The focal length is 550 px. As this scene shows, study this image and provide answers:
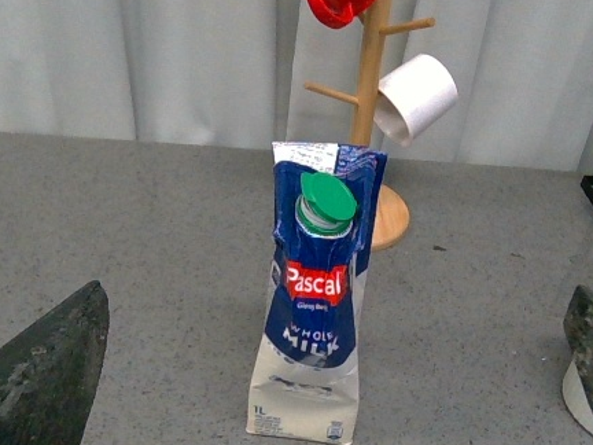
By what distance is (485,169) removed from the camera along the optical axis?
71.4 cm

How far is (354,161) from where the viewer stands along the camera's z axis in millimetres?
308

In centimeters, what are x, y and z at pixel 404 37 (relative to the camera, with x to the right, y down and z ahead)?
(12.2, -21.0, 61.8)

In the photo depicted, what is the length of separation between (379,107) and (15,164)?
0.433 metres

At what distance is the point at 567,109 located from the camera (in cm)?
67.1

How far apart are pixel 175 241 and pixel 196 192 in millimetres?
92

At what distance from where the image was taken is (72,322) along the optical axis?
0.085 m

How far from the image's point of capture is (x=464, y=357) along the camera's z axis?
0.453 meters

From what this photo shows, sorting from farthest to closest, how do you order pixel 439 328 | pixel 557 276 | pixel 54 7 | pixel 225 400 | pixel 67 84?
pixel 67 84 → pixel 54 7 → pixel 557 276 → pixel 439 328 → pixel 225 400

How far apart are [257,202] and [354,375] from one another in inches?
12.49

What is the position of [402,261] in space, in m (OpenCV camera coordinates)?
(0.105, 0.038, 0.548)

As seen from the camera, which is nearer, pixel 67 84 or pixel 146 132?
pixel 67 84

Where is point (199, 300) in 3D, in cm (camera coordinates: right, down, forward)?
(-8.5, 6.8, 48.3)

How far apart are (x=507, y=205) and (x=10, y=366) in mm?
644

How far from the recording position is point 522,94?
0.665 meters

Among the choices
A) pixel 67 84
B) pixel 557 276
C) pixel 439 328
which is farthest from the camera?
pixel 67 84

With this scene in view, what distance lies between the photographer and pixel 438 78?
51.7 centimetres

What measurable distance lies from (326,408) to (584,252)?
14.74 inches

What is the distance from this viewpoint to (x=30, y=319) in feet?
1.483

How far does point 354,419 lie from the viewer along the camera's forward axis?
364mm

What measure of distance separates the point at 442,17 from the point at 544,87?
161 millimetres

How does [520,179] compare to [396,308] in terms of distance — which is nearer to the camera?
[396,308]
